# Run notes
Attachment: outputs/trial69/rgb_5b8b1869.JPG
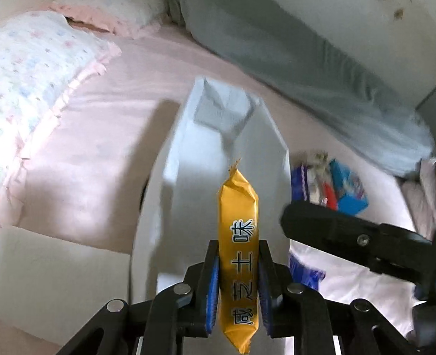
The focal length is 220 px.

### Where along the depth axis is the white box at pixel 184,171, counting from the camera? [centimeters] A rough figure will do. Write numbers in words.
Thirty-one centimetres

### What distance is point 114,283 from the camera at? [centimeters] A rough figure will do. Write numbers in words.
Fifteen centimetres

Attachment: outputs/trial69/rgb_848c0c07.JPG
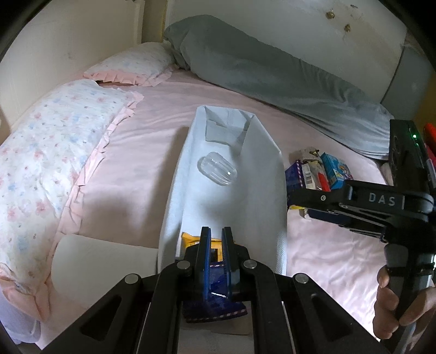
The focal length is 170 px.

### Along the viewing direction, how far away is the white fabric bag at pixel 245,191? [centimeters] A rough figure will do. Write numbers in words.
Thirty centimetres

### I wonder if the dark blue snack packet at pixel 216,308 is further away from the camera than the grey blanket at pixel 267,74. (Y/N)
N

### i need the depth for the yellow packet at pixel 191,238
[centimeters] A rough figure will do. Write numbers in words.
Twenty-three centimetres

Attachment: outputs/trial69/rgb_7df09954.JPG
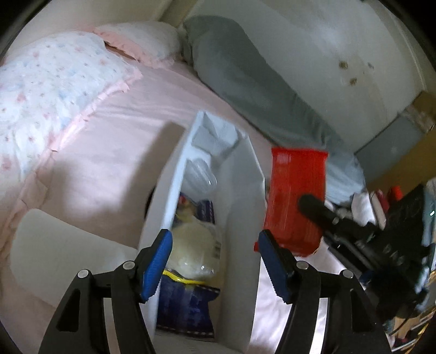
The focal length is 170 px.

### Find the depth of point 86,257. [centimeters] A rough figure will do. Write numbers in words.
Twelve centimetres

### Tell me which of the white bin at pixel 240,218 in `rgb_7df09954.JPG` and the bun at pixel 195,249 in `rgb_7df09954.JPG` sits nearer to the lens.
The bun

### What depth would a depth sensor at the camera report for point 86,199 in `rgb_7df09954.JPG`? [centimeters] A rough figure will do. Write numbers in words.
Nineteen centimetres

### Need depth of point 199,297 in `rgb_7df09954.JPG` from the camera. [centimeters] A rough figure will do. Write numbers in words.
Sixteen centimetres

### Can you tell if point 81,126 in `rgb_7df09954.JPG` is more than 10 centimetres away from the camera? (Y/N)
Y

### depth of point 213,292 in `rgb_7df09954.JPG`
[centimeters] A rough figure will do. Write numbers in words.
Seventeen centimetres

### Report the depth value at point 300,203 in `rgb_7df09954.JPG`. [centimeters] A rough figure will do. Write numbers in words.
Thirteen centimetres

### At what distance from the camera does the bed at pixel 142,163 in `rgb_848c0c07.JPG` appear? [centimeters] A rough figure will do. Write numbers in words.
Thirty-one centimetres

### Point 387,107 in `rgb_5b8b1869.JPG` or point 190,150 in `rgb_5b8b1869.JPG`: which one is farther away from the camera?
Point 387,107 in `rgb_5b8b1869.JPG`

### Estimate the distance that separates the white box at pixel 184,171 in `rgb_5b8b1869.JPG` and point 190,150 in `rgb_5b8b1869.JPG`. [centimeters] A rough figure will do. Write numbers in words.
Four centimetres

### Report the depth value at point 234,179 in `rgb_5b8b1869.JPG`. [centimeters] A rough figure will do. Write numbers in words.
Ten centimetres

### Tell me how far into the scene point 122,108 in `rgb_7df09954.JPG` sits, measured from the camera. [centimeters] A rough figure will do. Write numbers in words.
Thirty centimetres

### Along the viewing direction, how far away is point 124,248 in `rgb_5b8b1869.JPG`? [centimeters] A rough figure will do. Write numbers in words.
Twenty-two centimetres

